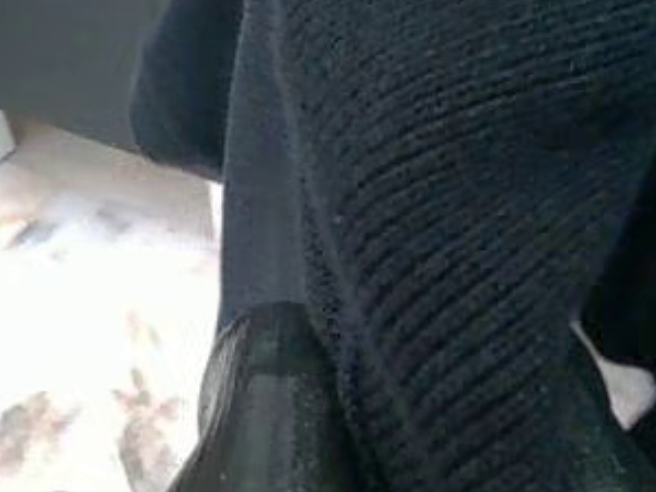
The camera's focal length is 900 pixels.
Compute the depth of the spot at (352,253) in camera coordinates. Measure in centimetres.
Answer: 6.3 cm
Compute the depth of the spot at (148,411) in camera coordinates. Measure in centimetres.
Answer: 90.2 cm
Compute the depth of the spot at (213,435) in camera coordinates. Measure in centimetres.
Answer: 6.7 cm
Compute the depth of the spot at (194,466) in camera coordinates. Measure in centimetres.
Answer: 6.5 cm
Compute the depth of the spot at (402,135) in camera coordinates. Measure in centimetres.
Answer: 6.2 cm
